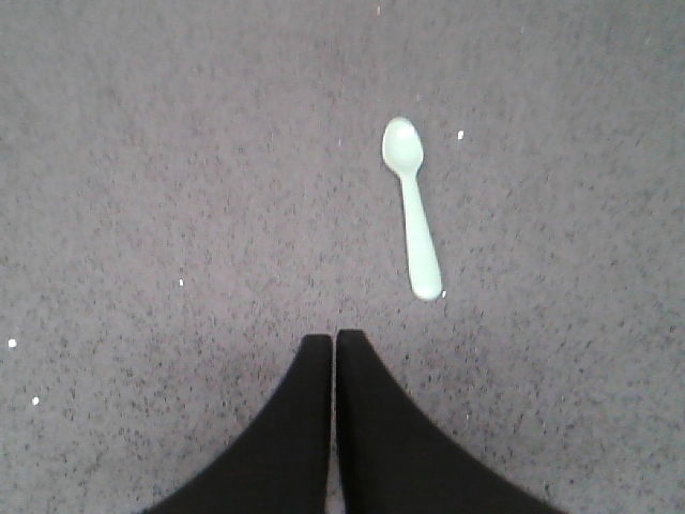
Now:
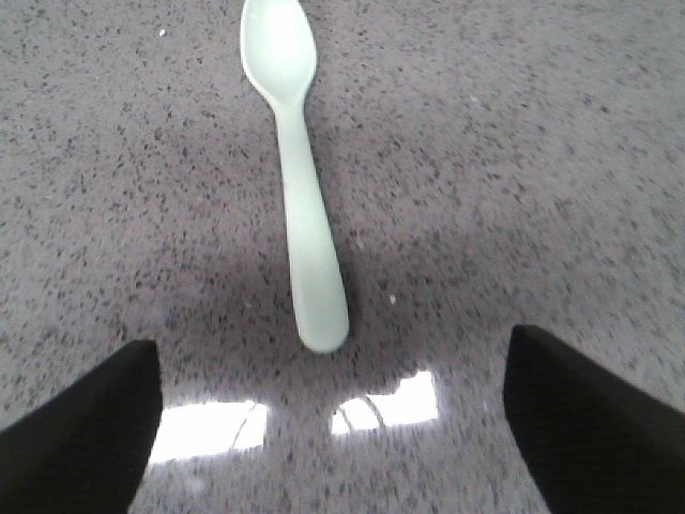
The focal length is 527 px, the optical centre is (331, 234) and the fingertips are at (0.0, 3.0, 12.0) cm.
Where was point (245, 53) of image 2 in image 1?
[385, 149]
